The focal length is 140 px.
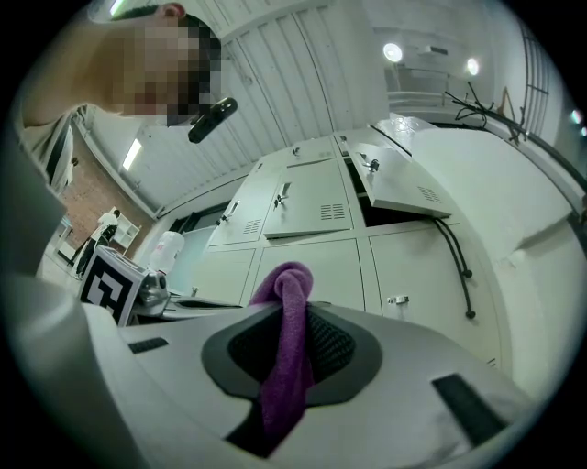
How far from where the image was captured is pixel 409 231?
0.907ft

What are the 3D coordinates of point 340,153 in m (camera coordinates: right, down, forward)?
(0.234, -0.400, 0.628)

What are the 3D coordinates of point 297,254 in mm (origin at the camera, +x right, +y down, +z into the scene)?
(8, 57, 356)

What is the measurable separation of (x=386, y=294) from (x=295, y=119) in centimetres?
217.1

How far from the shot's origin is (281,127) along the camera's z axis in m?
1.708

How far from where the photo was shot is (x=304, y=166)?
63.0cm

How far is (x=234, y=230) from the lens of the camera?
528mm

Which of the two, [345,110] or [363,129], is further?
[345,110]

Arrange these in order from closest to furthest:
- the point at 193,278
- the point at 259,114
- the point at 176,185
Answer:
the point at 193,278 < the point at 259,114 < the point at 176,185

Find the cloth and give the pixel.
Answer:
(288, 357)

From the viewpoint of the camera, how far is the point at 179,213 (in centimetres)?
296.1

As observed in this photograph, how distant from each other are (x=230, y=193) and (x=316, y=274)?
8.637ft

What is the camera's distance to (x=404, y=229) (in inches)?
11.19

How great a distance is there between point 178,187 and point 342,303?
3.788 m

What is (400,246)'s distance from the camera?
26.6cm

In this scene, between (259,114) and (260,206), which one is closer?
(260,206)

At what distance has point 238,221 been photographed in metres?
0.558

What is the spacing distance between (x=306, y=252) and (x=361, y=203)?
29.7 centimetres

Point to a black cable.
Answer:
(457, 258)
